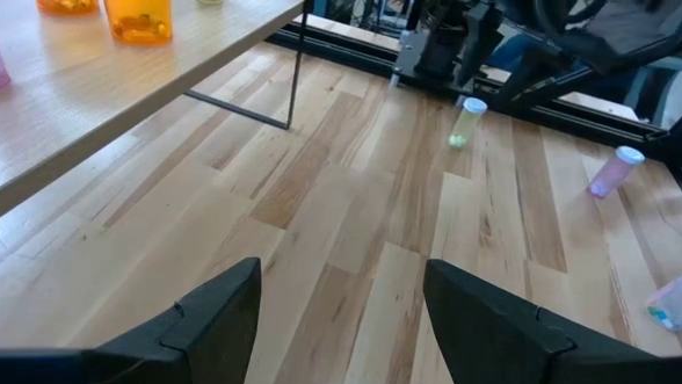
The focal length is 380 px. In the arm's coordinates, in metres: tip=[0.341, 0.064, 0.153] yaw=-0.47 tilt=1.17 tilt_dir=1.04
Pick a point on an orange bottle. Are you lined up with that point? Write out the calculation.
Orange bottle: at (139, 17)
Spot straight below the gripper: below the image
Error right in the image ≈ -0.124 m
Error up in the image ≈ 0.191 m
Image right, in the arm's axes = (cos(yaw), sin(yaw)) = (cos(-0.47), sin(-0.47)) = (0.892, -0.453)
Image up, in the arm's axes = (-sin(yaw), cos(yaw)) = (0.453, 0.892)
Move = error right × image right + error up × image up = -0.124 × (0.892, -0.453) + 0.191 × (0.453, 0.892) = (-0.024, 0.227) m
New position = tip + move = (0.341, 0.064) + (-0.024, 0.227) = (0.317, 0.291) m
Length of the move = √((-0.024)² + 0.227²) = 0.228 m
Lined up (within 0.02 m)? 0.228 ≥ 0.02, so no
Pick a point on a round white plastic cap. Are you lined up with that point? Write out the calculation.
Round white plastic cap: at (473, 104)
Spot straight below the gripper: below the image
Error right in the image ≈ 0.201 m
Error up in the image ≈ 0.361 m
Image right, in the arm's axes = (cos(yaw), sin(yaw)) = (cos(-0.47), sin(-0.47)) = (0.892, -0.453)
Image up, in the arm's axes = (-sin(yaw), cos(yaw)) = (0.453, 0.892)
Move = error right × image right + error up × image up = 0.201 × (0.892, -0.453) + 0.361 × (0.453, 0.892) = (0.343, 0.231) m
New position = tip + move = (0.341, 0.064) + (0.343, 0.231) = (0.684, 0.295) m
Length of the move = √(0.343² + 0.231²) = 0.414 m
Lined up (within 0.02 m)? 0.414 ≥ 0.02, so no
